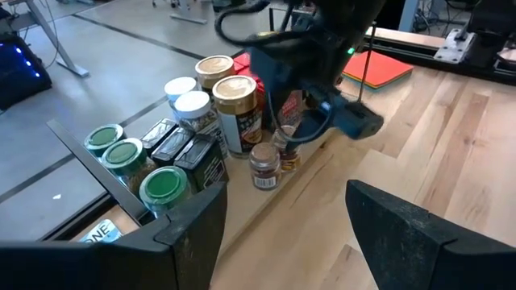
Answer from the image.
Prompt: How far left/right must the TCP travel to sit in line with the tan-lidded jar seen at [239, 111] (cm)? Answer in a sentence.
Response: For the fingers to line up with the tan-lidded jar seen at [239, 111], the hand should shift 3.7 cm to the left.

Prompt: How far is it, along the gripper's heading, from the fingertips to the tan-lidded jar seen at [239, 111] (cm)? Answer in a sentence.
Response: The gripper's remaining advance to be level with the tan-lidded jar seen at [239, 111] is 23.2 cm.

